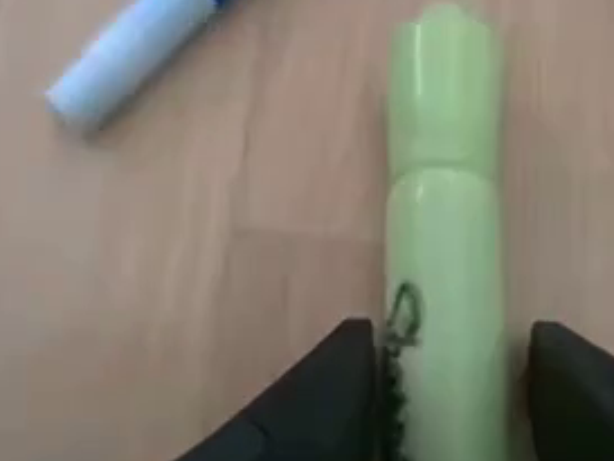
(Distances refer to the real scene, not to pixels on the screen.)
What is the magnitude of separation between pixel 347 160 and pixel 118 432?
5.3 cm

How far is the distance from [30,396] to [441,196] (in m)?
0.07

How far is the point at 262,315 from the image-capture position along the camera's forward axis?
0.11m

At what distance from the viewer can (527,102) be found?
0.12m

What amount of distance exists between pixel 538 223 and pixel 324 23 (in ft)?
0.16

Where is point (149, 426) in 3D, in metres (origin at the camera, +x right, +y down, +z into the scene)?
(-0.022, 0.028, 0.107)

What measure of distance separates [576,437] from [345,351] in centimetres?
3.0

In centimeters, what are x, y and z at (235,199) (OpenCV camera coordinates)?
(-1.1, -0.5, 11.6)

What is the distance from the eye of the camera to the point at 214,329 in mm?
110

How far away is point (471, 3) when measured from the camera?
0.12 metres

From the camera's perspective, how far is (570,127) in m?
0.12

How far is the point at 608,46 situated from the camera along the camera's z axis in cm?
11.9

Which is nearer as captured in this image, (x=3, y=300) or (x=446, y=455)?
(x=446, y=455)

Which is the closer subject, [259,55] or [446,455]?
[446,455]

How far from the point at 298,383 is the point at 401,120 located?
0.150 feet

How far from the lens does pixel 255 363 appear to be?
10.8cm

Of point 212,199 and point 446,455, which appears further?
point 212,199

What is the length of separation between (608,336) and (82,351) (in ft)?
0.26

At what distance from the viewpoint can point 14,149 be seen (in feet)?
0.40

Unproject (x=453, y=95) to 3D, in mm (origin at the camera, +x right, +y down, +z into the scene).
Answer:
(22, -20, 106)

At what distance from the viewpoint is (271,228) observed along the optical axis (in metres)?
0.11
